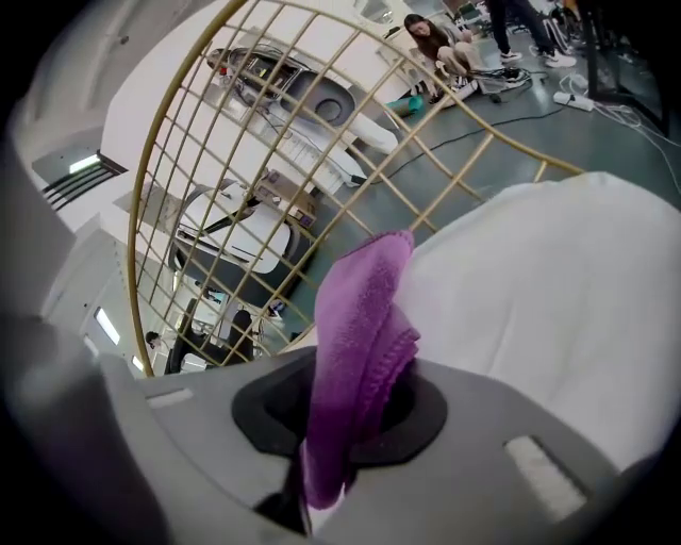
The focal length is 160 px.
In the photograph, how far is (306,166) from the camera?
1328mm

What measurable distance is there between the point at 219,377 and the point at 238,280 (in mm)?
1278

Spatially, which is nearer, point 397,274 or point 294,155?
point 397,274

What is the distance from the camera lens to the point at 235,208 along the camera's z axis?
97.2 cm

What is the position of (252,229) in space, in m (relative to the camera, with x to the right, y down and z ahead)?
(-0.632, -0.272, 1.015)

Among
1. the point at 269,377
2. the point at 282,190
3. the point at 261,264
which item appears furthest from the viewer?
the point at 282,190

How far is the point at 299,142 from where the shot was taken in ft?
3.847

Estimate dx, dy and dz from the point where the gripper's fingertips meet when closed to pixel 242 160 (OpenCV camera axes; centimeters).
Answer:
(-116.4, -130.3, 135.7)

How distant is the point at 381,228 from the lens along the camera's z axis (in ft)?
2.909

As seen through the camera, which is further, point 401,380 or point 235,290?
point 235,290

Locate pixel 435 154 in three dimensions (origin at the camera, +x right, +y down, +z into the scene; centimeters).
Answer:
(52.9, -65.1, 73.1)

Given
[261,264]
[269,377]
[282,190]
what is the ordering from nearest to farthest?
[269,377], [261,264], [282,190]

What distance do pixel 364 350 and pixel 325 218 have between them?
57.53 inches

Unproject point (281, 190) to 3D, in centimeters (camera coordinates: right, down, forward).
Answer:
(-61.2, -77.4, 143.5)

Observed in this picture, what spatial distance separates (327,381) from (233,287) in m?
1.346

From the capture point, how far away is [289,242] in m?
1.195

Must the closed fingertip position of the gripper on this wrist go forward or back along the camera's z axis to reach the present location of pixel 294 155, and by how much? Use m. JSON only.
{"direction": "forward", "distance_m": 1.139}

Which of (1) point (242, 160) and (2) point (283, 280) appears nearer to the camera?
(2) point (283, 280)

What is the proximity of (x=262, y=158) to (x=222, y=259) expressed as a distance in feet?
4.330

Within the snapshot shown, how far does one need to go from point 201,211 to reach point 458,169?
4.899 ft

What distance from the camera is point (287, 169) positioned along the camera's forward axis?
1.683m

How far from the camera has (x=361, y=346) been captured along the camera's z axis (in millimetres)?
63

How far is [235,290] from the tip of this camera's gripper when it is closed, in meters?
1.315

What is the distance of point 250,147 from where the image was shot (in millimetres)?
1397

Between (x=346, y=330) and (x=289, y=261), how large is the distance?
115.3 cm

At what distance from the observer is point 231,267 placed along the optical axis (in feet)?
3.371

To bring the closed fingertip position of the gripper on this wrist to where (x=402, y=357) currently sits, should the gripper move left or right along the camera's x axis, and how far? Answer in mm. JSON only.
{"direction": "right", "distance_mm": 33}
